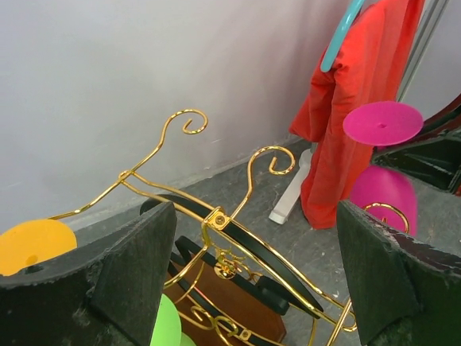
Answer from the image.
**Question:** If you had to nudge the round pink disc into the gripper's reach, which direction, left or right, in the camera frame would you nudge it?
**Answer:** Left.

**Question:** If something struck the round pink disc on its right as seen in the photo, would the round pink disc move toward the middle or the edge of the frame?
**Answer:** The middle.

